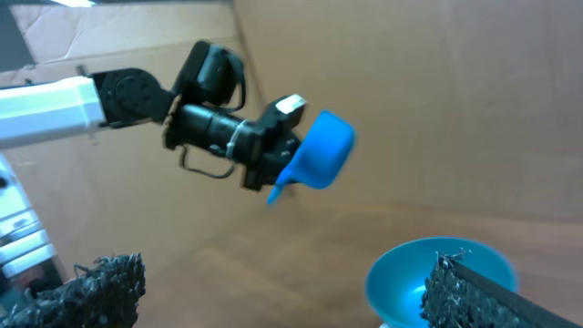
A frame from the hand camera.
### Which of the bright blue bowl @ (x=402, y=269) and the small blue scoop @ (x=312, y=169) is closer to the fingertips of the robot arm?
Closest is the small blue scoop.

